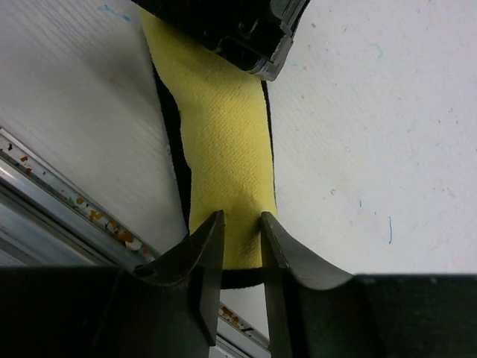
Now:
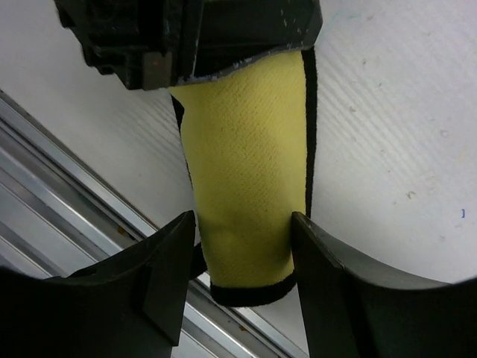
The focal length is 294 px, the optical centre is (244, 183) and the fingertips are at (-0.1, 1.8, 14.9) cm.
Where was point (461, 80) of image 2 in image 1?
[353, 115]
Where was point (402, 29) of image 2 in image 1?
[322, 78]
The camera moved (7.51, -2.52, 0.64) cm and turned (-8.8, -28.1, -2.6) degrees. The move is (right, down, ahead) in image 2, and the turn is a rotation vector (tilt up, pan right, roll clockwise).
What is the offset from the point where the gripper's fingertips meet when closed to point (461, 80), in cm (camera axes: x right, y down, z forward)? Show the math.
Same point in image 1: (353, 115)
Lens distortion: small
With the camera's turn undone = (353, 115) rotated by (8.8, 28.1, 2.6) degrees = (600, 34)
Disparity in x = 600 - 461 = 139 px
Pixels from centre = 600 - 244 = 356 px
Depth = (focal length * move right - pixels from centre * move ahead) / disparity = (294 * 7.51 - 356 * 0.64) / 139 = (2207.94 - 227.84) / 139 = 1980.1 / 139 = 14.2 cm
Right of the camera: about 10.7 cm
Down from the camera: about -5.1 cm
Offset = (right, down, depth) - fingertips = (10.7, -5.1, 14.2) - (-0.1, 1.8, 14.9) = (10.8, -6.9, -0.7) cm
Between the fingers? no
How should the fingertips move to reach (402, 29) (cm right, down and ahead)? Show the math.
Same point in image 1: (322, 78)
Lens distortion: small
With the camera's turn undone = (322, 78) rotated by (8.8, 28.1, 2.6) degrees = (545, -16)
Disparity in x = 545 - 402 = 143 px
Pixels from centre = 545 - 244 = 301 px
Depth = (focal length * move right - pixels from centre * move ahead) / disparity = (294 * 7.51 - 301 * 0.64) / 143 = (2207.94 - 192.64) / 143 = 2015.3 / 143 = 14.1 cm
Right of the camera: about 7.7 cm
Down from the camera: about -7.5 cm
Offset = (right, down, depth) - fingertips = (7.7, -7.5, 14.1) - (-0.1, 1.8, 14.9) = (7.8, -9.3, -0.8) cm
Between the fingers? no
